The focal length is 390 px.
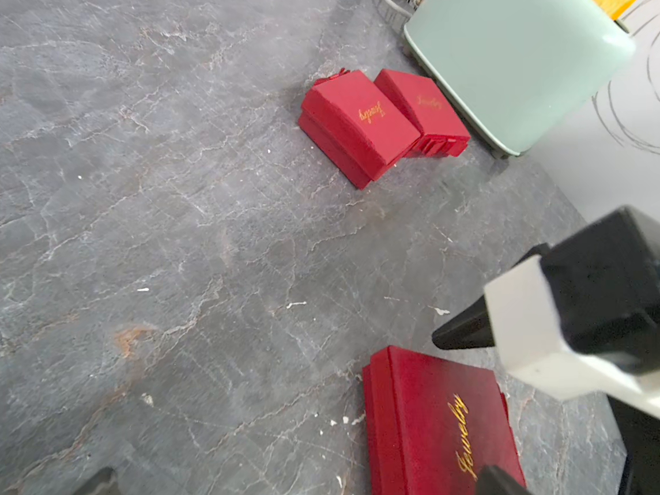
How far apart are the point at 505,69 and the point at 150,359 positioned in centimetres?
48.4

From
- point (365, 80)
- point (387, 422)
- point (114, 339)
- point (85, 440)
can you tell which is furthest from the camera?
point (365, 80)

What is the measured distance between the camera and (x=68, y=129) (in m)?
0.217

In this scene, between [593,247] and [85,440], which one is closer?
[593,247]

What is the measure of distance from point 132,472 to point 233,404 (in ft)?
0.172

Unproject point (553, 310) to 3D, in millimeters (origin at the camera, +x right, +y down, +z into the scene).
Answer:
(60, 16, 110)

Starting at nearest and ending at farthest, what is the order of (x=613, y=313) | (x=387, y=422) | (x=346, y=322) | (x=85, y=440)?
(x=613, y=313) → (x=85, y=440) → (x=387, y=422) → (x=346, y=322)

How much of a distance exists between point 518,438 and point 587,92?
0.378 metres

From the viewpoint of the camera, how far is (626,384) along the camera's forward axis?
0.369ft

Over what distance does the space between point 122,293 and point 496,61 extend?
477mm

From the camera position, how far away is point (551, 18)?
1.440 ft

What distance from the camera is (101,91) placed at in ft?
0.798

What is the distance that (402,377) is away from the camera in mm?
215

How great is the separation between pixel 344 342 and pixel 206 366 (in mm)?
92

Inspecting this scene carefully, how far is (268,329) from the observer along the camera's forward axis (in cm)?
22.4

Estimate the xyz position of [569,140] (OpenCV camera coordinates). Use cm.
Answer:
(36.6, -15.4, 63.7)

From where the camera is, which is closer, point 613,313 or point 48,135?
point 613,313

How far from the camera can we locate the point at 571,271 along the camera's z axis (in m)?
0.112

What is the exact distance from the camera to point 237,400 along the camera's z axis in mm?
194

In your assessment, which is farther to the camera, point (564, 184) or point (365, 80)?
point (564, 184)

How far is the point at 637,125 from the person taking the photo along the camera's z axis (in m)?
0.583

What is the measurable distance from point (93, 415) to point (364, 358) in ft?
0.515

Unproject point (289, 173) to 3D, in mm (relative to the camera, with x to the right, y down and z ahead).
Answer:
(-33, -54, 303)
